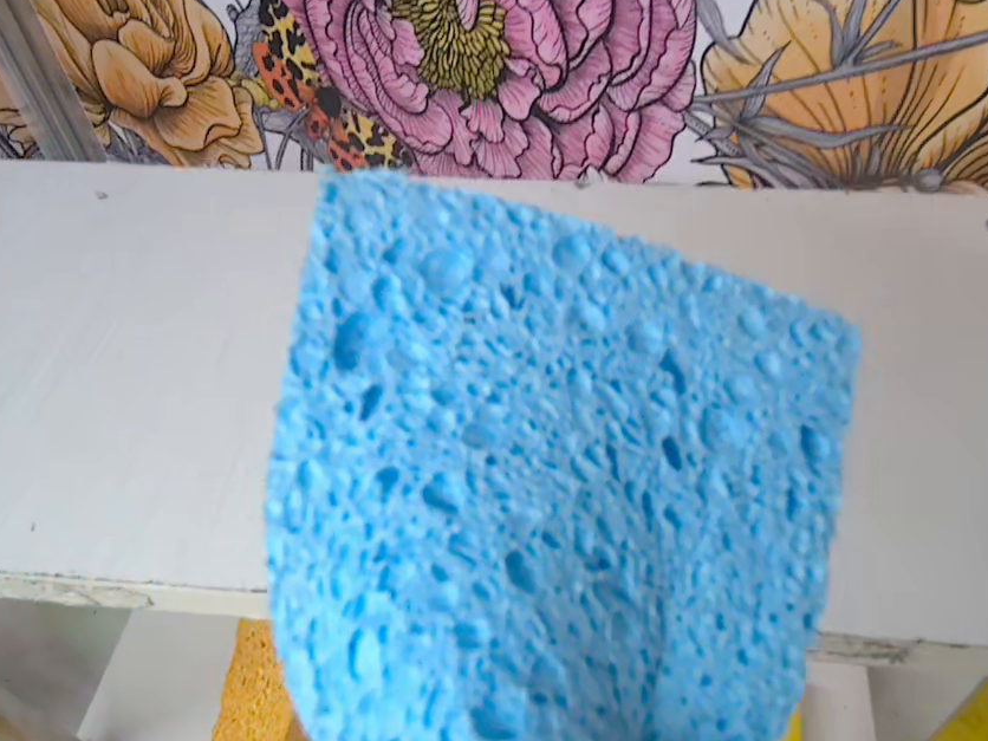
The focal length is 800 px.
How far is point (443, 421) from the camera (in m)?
0.09
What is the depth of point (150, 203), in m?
0.35
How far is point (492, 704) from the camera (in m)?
0.08
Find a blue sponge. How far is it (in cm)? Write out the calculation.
Position in the image: (551, 500)
Endpoints: (273, 617), (787, 721)
Size in pixels = √((787 − 273)² + (721 − 617)²) = 524 px
Actual size ≈ 5.9 cm
Distance = focal length × actual size ÷ size in pixels = 800 × 5.9 ÷ 524 = 9.0 cm
